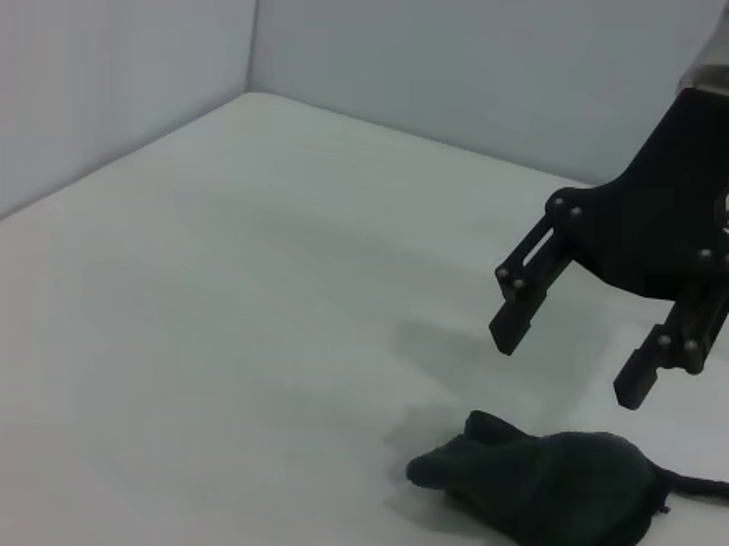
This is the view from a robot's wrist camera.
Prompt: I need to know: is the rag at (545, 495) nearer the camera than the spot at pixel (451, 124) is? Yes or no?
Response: yes

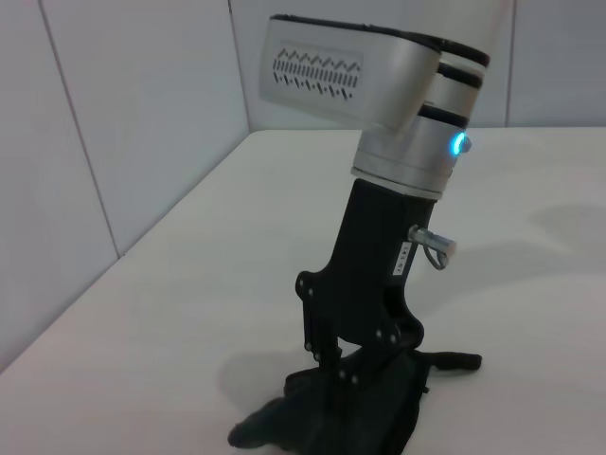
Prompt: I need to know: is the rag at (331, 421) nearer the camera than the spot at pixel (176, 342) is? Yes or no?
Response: yes

